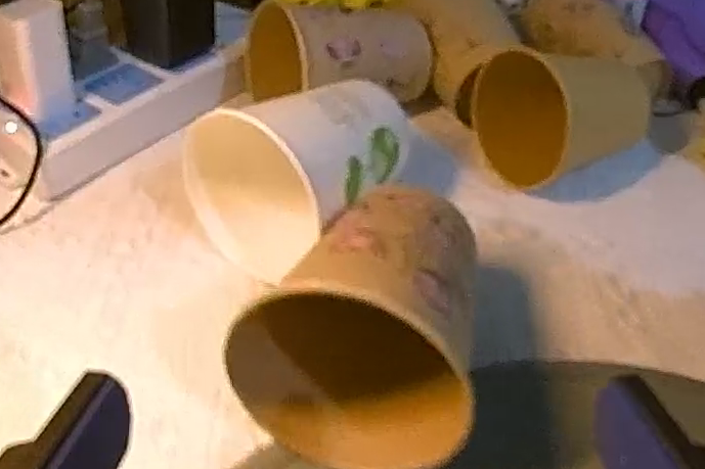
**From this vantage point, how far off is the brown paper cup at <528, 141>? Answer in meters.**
That's 0.312 m.

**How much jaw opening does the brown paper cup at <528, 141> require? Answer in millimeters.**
Best guess: 61 mm.

